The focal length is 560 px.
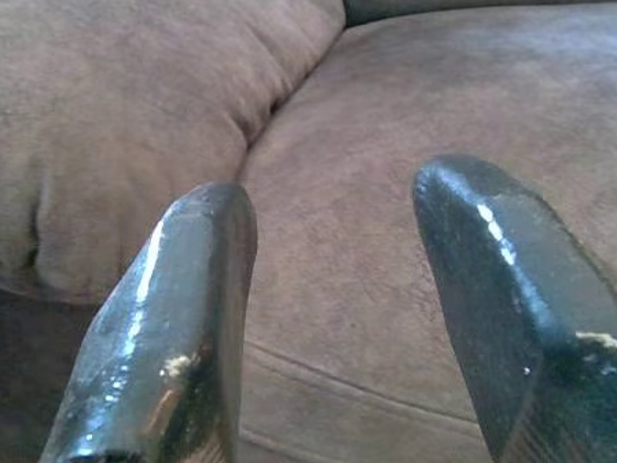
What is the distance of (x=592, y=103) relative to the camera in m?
0.313

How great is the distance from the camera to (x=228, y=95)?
30.4cm

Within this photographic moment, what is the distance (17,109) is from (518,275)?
203 millimetres

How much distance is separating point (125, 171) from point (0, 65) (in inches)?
2.50

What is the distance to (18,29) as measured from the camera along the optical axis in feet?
0.733

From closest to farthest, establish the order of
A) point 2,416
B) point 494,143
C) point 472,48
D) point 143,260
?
point 143,260, point 494,143, point 2,416, point 472,48

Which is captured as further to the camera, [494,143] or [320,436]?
[494,143]

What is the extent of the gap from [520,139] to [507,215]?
0.246 meters

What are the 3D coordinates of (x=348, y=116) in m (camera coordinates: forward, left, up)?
(0.343, -0.024, 0.072)

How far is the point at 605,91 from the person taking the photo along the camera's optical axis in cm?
32.2

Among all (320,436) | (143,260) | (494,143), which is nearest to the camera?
(143,260)

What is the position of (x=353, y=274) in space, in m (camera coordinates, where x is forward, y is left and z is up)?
(0.256, -0.020, -0.019)

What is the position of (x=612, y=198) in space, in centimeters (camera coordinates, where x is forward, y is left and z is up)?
(25.9, -13.9, 1.5)

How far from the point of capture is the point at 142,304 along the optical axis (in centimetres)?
6.0

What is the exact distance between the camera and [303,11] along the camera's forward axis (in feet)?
1.551

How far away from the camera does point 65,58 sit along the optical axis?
0.745ft

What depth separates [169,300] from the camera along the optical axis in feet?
0.196

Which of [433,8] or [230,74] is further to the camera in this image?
[433,8]

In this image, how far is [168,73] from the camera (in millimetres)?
266

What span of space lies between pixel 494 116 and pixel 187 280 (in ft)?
0.949

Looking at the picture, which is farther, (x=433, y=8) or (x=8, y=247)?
(x=433, y=8)

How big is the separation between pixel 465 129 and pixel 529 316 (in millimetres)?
264

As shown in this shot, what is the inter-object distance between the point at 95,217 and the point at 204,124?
3.28 inches
